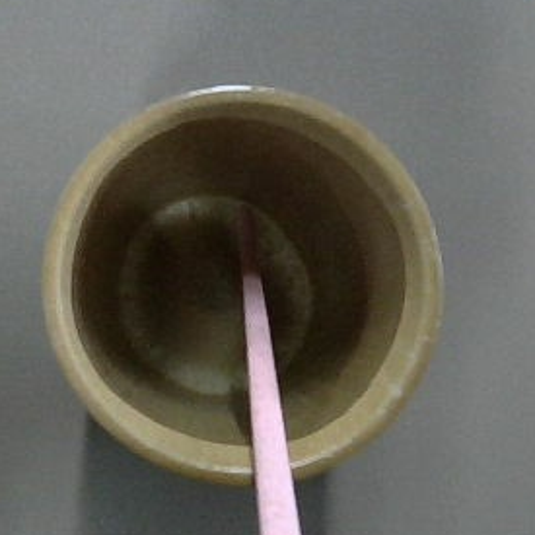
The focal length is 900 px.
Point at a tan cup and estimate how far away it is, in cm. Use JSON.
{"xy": [141, 265], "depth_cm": 29.3}
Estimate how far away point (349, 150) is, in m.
0.20
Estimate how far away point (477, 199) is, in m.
0.32
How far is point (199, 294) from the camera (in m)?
0.29
